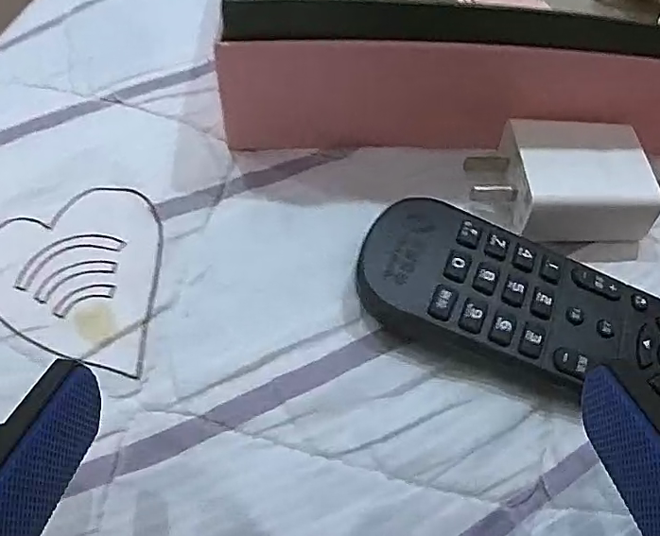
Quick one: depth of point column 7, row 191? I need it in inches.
~7.0 inches
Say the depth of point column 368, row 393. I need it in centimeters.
~15.0 centimeters
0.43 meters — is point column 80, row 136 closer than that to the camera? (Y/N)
Y
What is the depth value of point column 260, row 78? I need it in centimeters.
~17.0 centimeters
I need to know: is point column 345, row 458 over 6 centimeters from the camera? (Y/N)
Y
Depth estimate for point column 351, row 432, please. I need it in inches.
~5.7 inches
